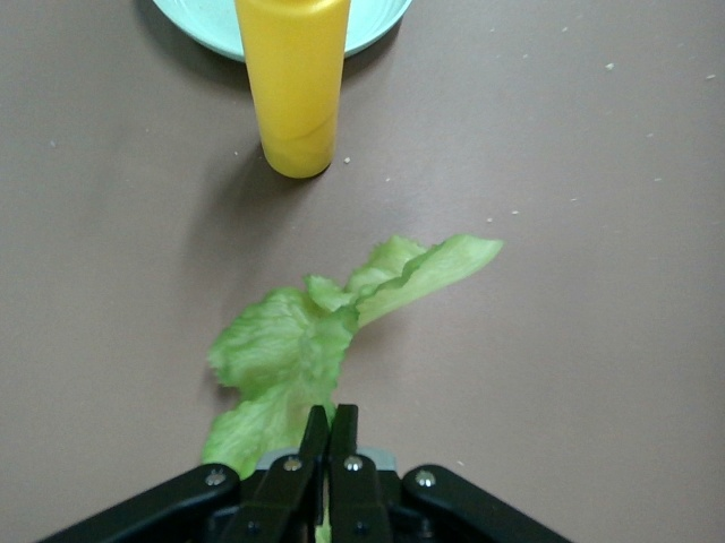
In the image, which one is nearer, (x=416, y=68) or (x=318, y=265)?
(x=318, y=265)

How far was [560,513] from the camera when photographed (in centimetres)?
24.8

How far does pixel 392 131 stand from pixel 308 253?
105mm

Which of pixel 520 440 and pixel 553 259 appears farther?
pixel 553 259

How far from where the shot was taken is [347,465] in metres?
0.12

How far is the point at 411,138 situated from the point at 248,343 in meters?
0.18

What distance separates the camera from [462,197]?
293mm

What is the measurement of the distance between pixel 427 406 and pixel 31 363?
221 mm

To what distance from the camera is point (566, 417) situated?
263 millimetres

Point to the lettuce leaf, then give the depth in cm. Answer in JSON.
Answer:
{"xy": [312, 339], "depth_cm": 16.5}

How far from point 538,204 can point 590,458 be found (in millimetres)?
163

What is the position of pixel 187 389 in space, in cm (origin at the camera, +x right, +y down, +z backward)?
(-9.8, 6.4, -24.1)

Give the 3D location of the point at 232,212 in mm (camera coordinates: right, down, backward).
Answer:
(-82, -38, -272)

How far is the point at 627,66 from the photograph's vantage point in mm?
339

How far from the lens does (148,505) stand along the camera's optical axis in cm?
10.0

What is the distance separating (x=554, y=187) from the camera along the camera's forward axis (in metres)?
0.30

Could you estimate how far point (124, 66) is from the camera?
0.952 feet
